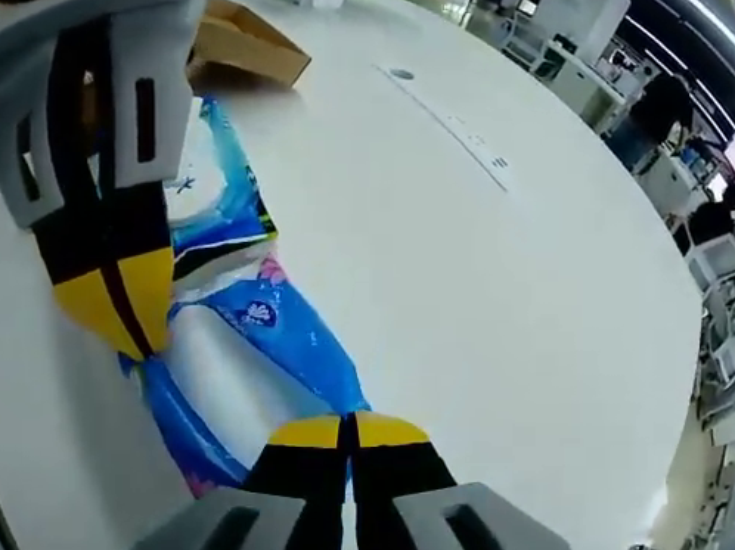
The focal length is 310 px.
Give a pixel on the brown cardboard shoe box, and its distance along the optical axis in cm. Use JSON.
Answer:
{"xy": [236, 46], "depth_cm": 21.3}

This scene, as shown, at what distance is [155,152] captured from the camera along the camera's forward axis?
70 millimetres

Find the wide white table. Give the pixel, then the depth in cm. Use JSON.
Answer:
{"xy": [495, 311], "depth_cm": 22.9}

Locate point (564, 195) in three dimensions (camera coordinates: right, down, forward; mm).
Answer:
(273, -109, 356)

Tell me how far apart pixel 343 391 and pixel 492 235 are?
21.1 cm

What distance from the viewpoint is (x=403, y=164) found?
28.6 centimetres

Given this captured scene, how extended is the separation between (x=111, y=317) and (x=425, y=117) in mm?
377

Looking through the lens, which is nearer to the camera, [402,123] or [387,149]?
[387,149]

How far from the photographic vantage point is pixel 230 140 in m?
0.19

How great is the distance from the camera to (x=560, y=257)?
0.29 metres

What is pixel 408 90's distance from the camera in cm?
37.7

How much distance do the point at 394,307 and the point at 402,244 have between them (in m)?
0.05

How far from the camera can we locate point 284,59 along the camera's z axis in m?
0.26

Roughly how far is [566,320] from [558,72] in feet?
10.03

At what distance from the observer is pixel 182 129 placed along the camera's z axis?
0.237 feet

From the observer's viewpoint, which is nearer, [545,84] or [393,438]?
[393,438]

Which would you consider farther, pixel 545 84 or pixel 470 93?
pixel 545 84

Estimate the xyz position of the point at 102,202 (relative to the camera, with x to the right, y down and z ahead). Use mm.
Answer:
(-78, -22, 66)

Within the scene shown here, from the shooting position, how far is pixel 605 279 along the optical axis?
0.976 ft
